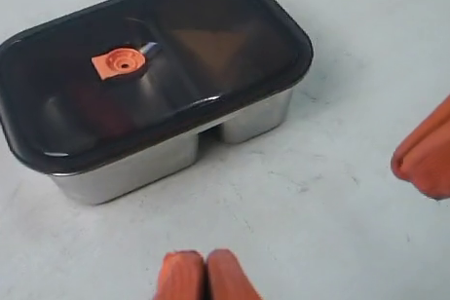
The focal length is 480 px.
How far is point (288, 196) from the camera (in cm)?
35.9
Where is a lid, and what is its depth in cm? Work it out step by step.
Position in the image: (119, 75)
Edges: (1, 121), (287, 15)
Apparent size = sqrt((287 - 1)**2 + (121 - 15)**2) = 305 px
Physical size ~ 22.2 cm
Depth = focal length * physical size / apparent size = 480 * 22.2 / 305 = 34.9 cm
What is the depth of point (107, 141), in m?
0.307
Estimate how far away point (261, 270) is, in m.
0.328
